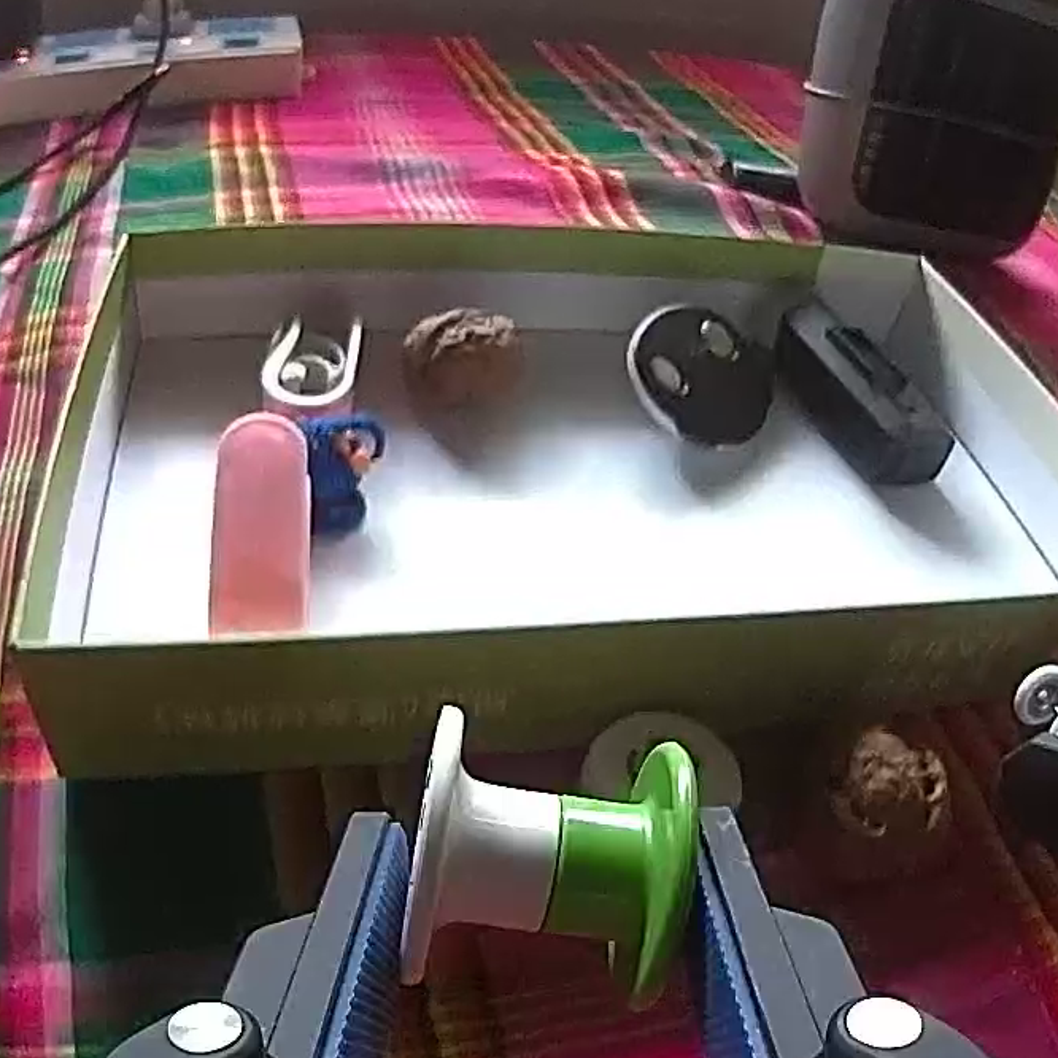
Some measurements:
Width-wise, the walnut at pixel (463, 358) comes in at 29 millimeters.
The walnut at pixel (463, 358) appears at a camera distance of 229 millimeters.
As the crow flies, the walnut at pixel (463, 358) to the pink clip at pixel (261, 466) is 71 millimeters.
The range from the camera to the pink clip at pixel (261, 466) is 176 millimeters.
